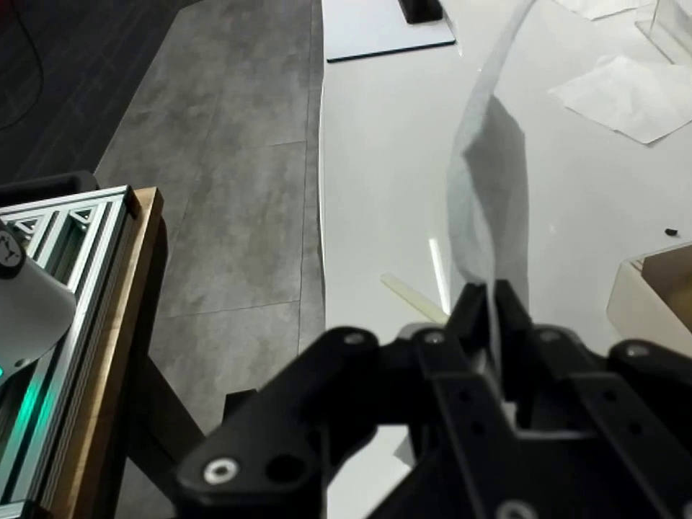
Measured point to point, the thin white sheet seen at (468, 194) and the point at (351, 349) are 0.07 metres apart.
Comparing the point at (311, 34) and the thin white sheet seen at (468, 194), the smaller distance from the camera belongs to the thin white sheet seen at (468, 194).
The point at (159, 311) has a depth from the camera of 1.68 metres.
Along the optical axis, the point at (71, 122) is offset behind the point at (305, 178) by 0.42 metres.
